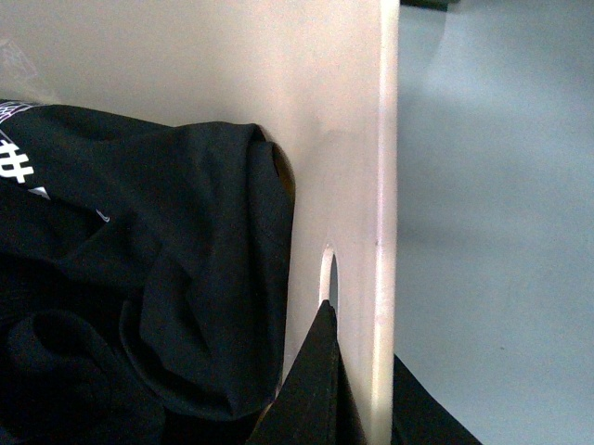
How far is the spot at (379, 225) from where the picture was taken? 64 mm
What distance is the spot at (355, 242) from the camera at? 76 mm
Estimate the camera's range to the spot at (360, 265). 73 mm
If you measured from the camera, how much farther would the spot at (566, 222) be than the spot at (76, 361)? 99 mm
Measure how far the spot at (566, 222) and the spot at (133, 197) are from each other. 320 mm
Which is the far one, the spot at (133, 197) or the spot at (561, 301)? the spot at (561, 301)
